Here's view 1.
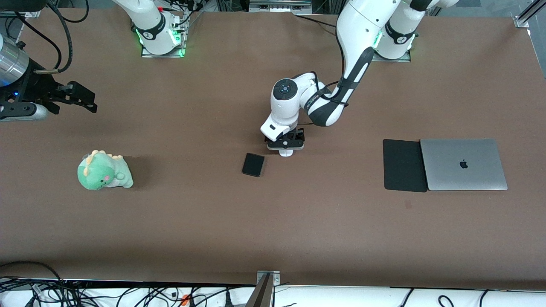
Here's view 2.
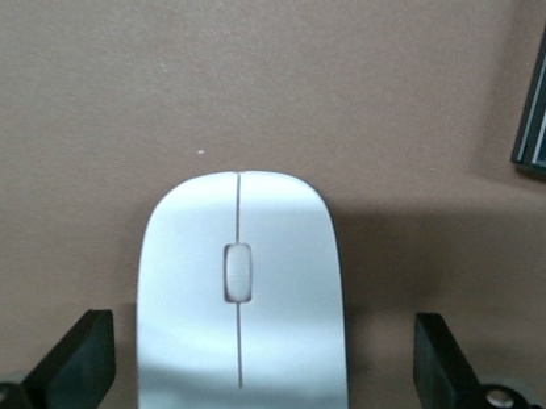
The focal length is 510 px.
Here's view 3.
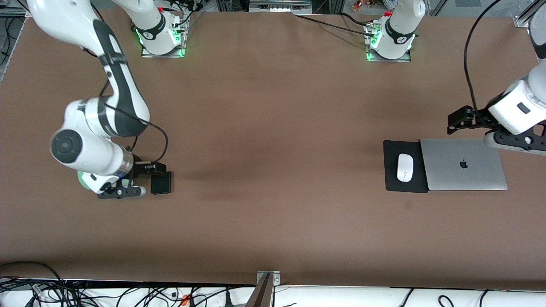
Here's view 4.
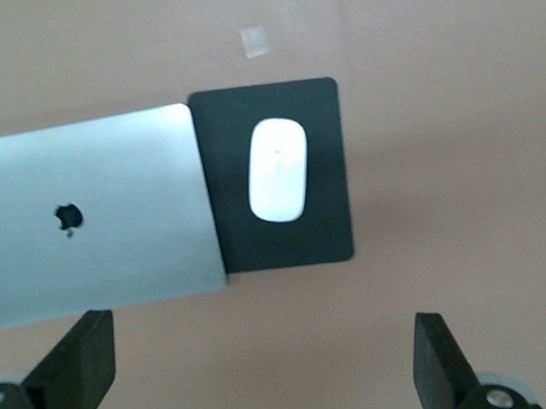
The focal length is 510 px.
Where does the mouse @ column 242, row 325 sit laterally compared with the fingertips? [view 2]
0.4 cm left
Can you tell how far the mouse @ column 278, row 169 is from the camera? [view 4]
Around 55.1 cm
